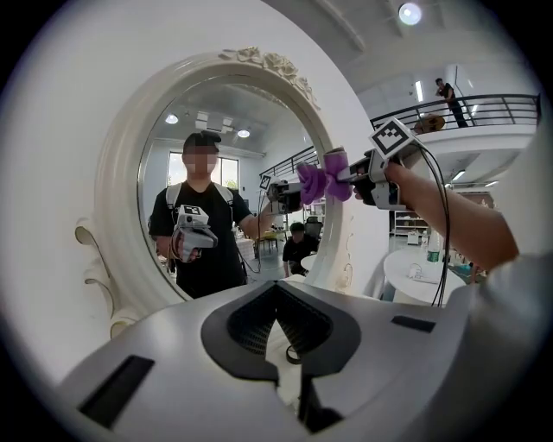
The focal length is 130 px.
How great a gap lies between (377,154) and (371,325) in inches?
9.98

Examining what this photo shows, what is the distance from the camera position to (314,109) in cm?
29.9

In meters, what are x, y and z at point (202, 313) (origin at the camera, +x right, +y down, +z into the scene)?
(-0.039, 0.052, 0.056)

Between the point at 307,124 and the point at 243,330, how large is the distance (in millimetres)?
472

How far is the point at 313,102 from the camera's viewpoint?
29.3cm

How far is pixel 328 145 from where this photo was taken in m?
0.35

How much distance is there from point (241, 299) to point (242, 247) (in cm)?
234.9

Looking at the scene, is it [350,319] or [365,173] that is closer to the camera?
[350,319]

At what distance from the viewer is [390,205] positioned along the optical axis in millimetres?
180

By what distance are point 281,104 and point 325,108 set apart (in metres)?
5.08

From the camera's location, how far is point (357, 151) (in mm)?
504

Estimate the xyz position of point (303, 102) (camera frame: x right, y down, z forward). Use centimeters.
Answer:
(8.0, -33.0, 29.2)

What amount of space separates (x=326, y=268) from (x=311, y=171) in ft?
0.89

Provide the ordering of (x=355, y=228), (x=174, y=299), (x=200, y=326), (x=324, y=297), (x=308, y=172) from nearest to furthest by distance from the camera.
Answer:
(x=200, y=326) → (x=324, y=297) → (x=174, y=299) → (x=308, y=172) → (x=355, y=228)

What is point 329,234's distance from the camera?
37.5 cm

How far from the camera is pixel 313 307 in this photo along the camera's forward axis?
6.5 cm

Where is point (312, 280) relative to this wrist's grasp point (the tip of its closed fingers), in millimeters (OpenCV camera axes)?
(96, 120, 231)

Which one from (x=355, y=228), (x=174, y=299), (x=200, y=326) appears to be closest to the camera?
(x=200, y=326)

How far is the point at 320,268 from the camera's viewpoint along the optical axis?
0.35 meters

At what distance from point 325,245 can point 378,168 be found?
0.26 m

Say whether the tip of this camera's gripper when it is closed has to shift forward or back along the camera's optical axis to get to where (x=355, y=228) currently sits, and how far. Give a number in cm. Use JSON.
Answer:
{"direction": "forward", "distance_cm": 32.7}

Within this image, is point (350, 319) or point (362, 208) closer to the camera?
point (350, 319)

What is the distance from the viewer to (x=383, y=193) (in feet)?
0.64

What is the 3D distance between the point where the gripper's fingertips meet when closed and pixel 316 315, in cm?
5.1

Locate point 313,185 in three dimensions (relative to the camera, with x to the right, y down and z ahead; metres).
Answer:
(0.102, -0.091, 0.337)

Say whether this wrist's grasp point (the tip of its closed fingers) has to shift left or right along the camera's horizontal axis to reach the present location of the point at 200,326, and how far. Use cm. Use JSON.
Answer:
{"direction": "left", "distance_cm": 4.4}

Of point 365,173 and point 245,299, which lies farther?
point 365,173
